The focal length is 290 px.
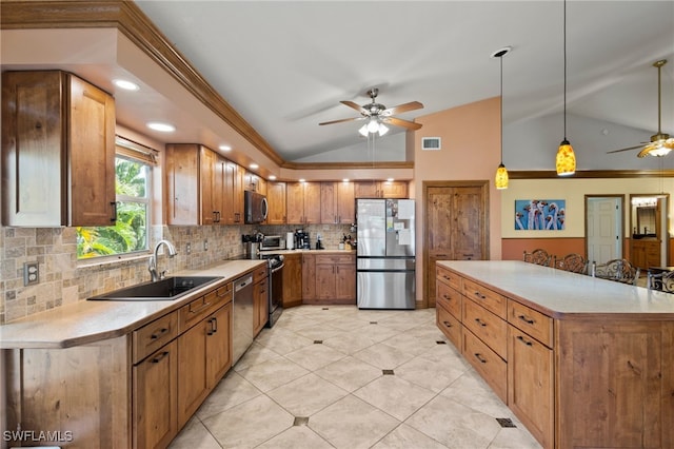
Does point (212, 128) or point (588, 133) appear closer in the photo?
point (212, 128)

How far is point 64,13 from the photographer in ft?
4.70

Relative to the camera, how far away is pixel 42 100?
1.54 meters

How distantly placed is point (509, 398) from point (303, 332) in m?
2.42

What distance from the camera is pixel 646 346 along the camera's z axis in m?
1.60

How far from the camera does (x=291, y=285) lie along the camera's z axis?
16.5 feet

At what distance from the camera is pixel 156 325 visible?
1651 millimetres

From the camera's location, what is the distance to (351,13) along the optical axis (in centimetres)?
208

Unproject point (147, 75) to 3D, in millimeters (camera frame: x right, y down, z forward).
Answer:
(-1087, -857, 1691)

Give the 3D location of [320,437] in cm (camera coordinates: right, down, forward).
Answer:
(-11, 140, 194)

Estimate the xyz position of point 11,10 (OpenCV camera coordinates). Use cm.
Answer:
(-156, -103, 141)

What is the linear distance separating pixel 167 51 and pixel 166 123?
0.65 meters

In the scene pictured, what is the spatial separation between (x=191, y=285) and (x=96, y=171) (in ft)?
4.33

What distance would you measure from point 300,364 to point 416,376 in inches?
44.5

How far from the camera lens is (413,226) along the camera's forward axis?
488 cm

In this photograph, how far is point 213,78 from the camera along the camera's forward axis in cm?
242

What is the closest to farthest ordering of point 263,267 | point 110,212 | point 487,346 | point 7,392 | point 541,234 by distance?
1. point 7,392
2. point 110,212
3. point 487,346
4. point 263,267
5. point 541,234

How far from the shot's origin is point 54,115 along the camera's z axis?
5.02ft

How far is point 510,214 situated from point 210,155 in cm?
628

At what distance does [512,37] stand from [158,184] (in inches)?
151

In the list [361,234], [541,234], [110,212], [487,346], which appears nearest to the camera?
[110,212]

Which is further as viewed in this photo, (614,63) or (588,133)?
(588,133)

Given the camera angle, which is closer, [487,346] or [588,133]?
[487,346]
